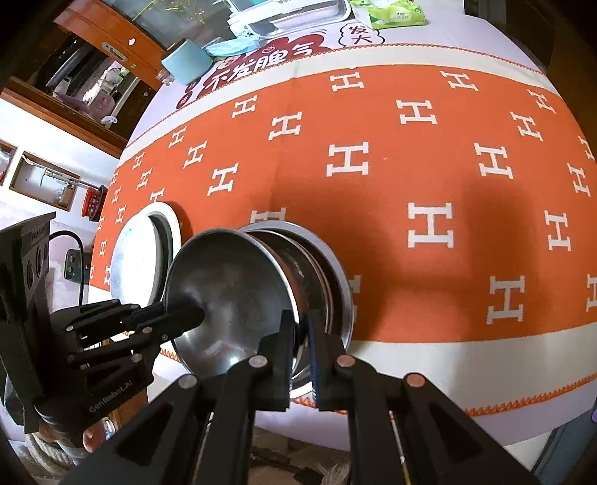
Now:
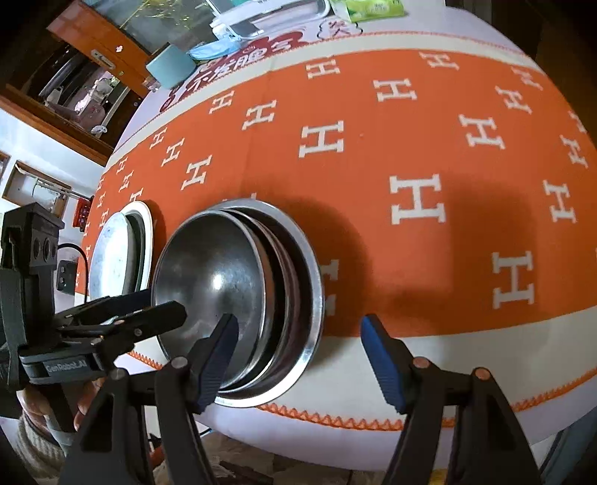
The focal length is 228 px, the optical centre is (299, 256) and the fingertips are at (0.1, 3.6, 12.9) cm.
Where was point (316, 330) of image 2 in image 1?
[347, 334]
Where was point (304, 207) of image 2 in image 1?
[332, 226]
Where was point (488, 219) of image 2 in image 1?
[490, 245]
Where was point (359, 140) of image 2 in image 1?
[382, 164]
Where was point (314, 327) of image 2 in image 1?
[345, 331]
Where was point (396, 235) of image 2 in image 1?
[411, 257]
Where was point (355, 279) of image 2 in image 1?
[375, 293]
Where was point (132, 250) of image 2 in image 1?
[160, 252]
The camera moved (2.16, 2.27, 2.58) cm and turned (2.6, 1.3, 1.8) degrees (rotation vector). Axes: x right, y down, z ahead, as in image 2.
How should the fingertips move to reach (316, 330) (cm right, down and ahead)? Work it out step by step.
In image 1: (347, 334)
Lens distortion: too large to triangulate
Depth by eye ≈ 12.2 cm
Right of the camera ≈ 1.0 cm
Down from the camera ≈ 4.1 cm
Offset = (right, down, depth) − fingertips = (1.0, 4.1, 12.2) − (0.1, 3.6, 12.9) = (0.9, 0.5, -0.7) cm
Is that point where the fingertips would close? yes
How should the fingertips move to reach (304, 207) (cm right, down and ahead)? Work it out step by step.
In image 1: (332, 226)
Lens distortion: small
With the camera's turn undone = (332, 226) rotated by (-2.6, -1.3, -1.8) degrees = (326, 236)
Shift in y = 236 − 207 = 29 px
Pixels from centre = 236 − 256 = -20 px
Depth = (focal length × move down − pixels from centre × move ahead) / shift = (228 × 2.27 − (-20) × 2.58) / 29 = (517.56 − (-51.6)) / 29 = 569.16 / 29 = 19.6 cm
Right of the camera ≈ 0.5 cm
Down from the camera ≈ -4.4 cm
Offset = (right, down, depth) − fingertips = (0.5, -4.4, 19.6) − (0.1, 3.6, 12.9) = (0.4, -8.0, 6.7) cm
Is that point where the fingertips would close? no
